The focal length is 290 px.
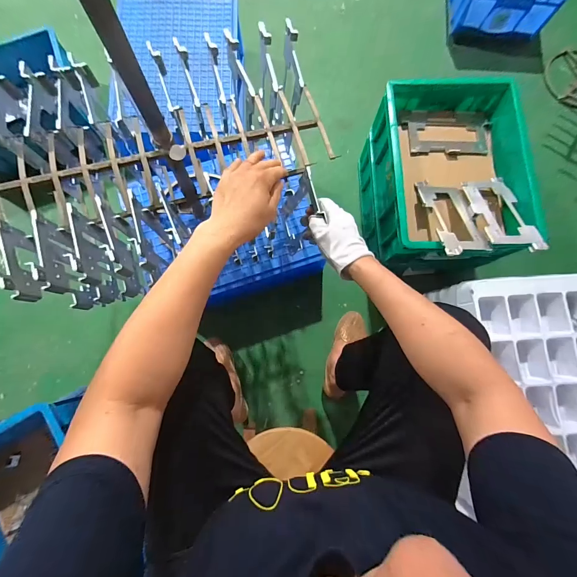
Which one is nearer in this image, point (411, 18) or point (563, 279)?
point (563, 279)

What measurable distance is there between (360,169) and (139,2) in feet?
2.43

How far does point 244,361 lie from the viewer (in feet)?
2.71

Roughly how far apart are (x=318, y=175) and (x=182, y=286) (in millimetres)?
744

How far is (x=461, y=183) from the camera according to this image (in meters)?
0.67

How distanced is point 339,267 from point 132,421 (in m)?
0.31

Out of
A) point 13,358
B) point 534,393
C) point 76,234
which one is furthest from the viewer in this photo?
point 13,358

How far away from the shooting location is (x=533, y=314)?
23.54 inches

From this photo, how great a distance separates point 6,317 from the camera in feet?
2.64

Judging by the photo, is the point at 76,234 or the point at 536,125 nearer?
the point at 76,234

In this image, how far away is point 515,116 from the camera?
629mm

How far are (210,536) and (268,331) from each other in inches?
33.78

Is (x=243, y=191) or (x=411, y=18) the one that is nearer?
(x=243, y=191)

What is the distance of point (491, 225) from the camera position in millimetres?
594

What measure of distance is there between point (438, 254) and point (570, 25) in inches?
41.24

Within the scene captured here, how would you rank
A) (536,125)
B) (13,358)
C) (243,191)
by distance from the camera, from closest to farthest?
1. (243,191)
2. (13,358)
3. (536,125)

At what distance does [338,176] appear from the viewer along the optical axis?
921mm

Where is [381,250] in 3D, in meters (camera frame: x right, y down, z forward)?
(0.234, -0.096, 0.735)

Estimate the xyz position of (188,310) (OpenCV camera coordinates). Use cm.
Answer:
(-11.0, 2.5, 32.2)

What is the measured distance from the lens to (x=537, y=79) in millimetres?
883

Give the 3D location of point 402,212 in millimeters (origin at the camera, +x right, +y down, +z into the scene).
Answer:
(239, -159, 608)

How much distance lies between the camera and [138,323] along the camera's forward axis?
0.973 ft

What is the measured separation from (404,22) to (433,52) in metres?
0.14
